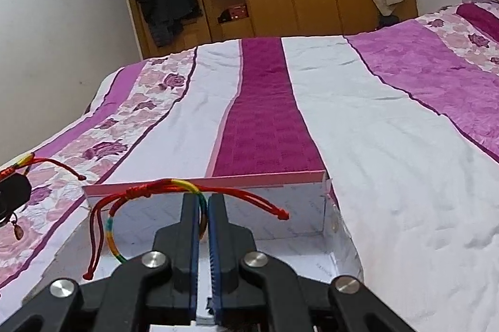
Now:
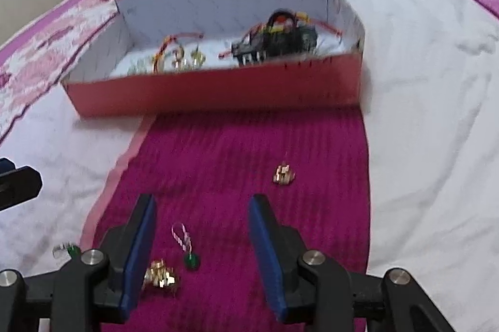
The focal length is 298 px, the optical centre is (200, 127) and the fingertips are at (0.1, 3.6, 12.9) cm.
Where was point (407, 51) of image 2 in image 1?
[411, 274]
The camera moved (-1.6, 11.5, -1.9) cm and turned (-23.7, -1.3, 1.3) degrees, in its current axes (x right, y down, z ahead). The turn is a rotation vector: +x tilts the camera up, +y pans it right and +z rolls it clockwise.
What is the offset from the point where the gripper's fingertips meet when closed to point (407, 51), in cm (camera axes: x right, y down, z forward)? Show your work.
In image 1: (411, 274)
Lens distortion: too large to triangulate
Depth by eye ≈ 24.0 cm
Right of the camera ≈ 21.0 cm
Down from the camera ≈ -7.6 cm
Offset = (right, down, depth) − fingertips = (21.0, -7.6, 24.0) − (0.1, 3.6, 12.9) = (20.9, -11.2, 11.1) cm
Between the fingers? no
